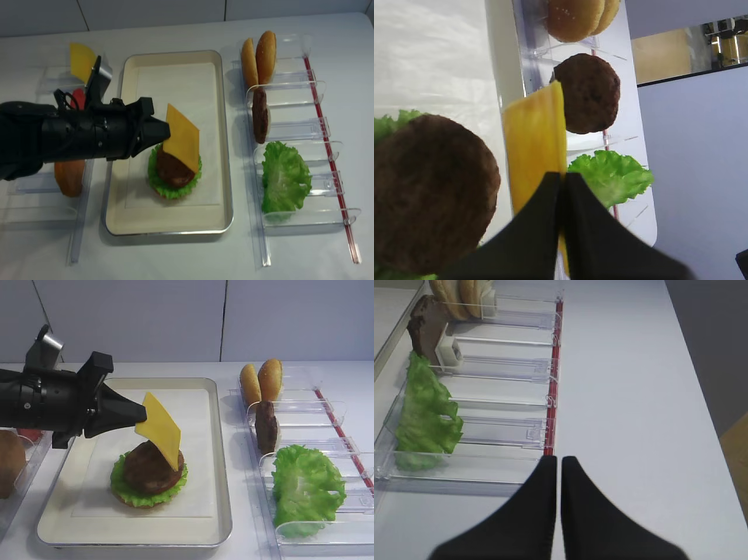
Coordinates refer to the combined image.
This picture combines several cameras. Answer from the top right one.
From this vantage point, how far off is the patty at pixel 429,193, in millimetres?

Roughly 172 millimetres.

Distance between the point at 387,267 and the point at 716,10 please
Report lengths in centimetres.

Around 98.1 centimetres, point to point.

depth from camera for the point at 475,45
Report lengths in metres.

Its depth is about 0.261 metres.

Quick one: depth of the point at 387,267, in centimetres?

Roughly 16.5 centimetres from the viewpoint.

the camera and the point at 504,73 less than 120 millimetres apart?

nope

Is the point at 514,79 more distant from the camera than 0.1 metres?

yep

